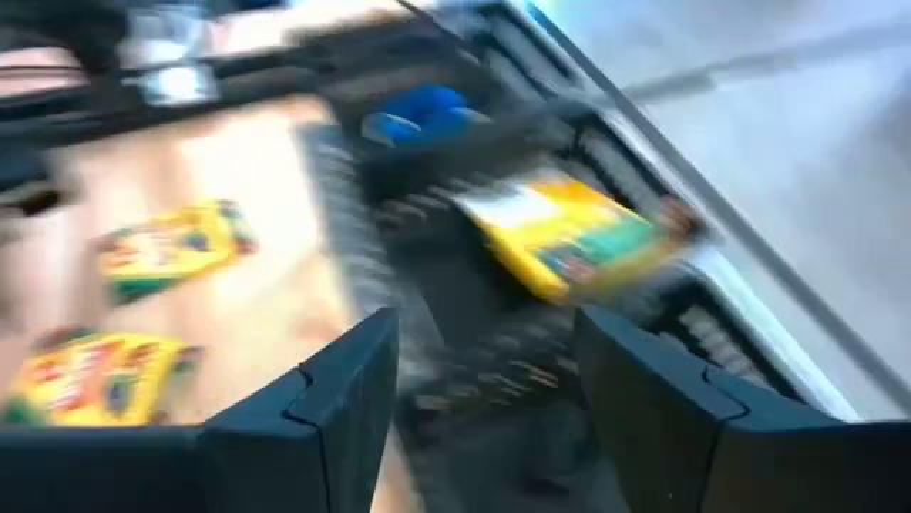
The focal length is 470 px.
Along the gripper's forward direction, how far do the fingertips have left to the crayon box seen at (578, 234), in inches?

4.6

